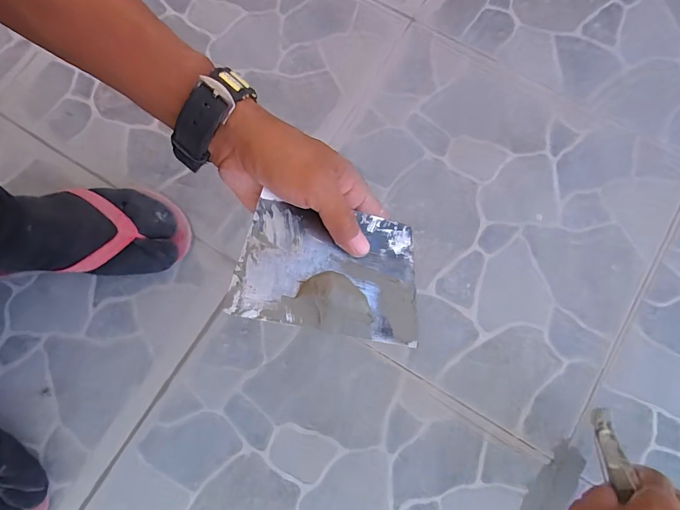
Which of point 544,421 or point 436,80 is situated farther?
point 436,80

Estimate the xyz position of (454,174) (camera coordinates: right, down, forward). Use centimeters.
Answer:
(14.0, -9.8, 52.0)

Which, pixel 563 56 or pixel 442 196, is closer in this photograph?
pixel 442 196

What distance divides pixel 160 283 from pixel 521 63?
53.6 centimetres

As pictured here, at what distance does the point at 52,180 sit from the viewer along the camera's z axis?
0.494 meters

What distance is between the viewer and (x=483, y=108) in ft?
1.767

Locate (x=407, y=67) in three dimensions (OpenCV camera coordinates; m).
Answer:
(0.087, -0.244, 0.555)

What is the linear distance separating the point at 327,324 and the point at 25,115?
20.79 inches

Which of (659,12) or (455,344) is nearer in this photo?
(455,344)

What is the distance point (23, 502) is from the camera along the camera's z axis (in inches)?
15.76

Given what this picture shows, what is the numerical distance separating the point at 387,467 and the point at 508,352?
184 mm

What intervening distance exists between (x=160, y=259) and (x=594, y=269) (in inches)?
19.62

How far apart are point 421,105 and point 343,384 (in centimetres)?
35.9

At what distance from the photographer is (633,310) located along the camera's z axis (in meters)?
0.479

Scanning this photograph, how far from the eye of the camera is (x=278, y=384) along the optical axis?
0.458 metres

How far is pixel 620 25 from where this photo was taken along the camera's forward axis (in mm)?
567

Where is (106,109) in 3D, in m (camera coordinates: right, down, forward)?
(-0.302, -0.187, 0.534)

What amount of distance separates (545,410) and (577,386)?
4.5cm

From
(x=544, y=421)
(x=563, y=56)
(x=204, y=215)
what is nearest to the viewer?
(x=544, y=421)

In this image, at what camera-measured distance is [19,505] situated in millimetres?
398

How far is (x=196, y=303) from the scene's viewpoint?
47.5cm

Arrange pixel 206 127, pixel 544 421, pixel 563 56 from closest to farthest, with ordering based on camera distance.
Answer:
pixel 206 127
pixel 544 421
pixel 563 56

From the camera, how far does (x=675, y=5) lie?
1.918 ft
